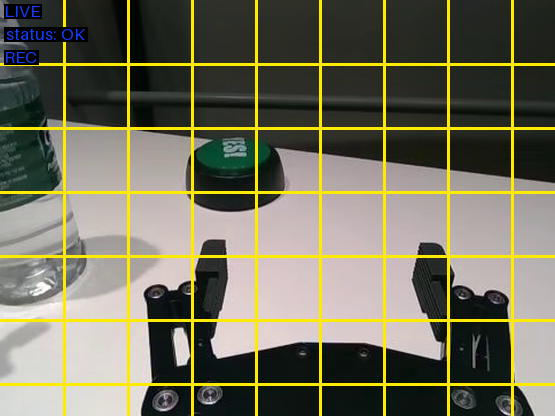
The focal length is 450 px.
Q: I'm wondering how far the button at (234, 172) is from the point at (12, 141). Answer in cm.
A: 15.8 cm
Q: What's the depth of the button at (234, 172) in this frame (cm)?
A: 34.8 cm
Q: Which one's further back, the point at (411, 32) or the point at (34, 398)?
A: the point at (411, 32)
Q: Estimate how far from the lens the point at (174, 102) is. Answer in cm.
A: 76.3 cm
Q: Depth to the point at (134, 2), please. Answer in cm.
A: 84.1 cm
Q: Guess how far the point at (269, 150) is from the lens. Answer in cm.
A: 37.2 cm
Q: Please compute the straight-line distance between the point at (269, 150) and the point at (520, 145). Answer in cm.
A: 64.8 cm
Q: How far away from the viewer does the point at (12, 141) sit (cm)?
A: 22.5 cm
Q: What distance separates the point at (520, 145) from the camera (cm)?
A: 82.5 cm
